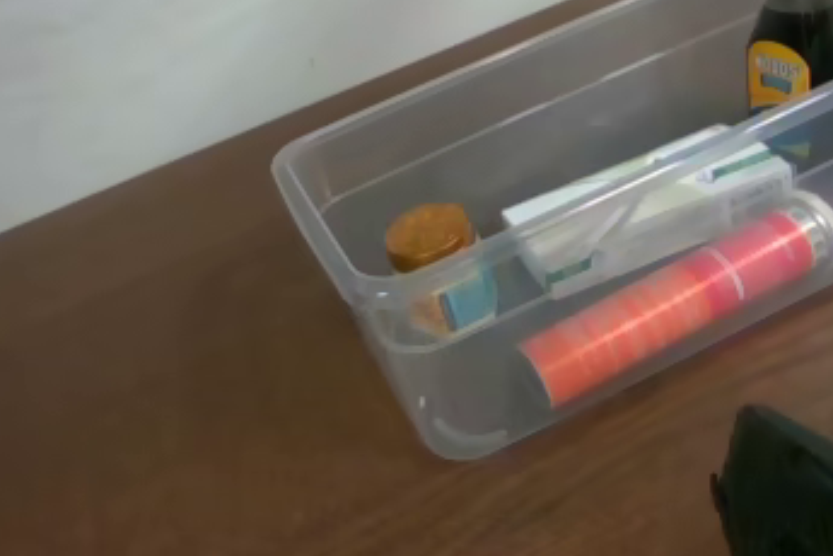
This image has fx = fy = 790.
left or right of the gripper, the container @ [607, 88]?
right
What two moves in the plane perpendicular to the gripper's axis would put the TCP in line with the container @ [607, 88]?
right: 13.0 cm and down: 6.1 cm
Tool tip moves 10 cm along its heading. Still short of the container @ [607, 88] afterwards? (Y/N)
Y
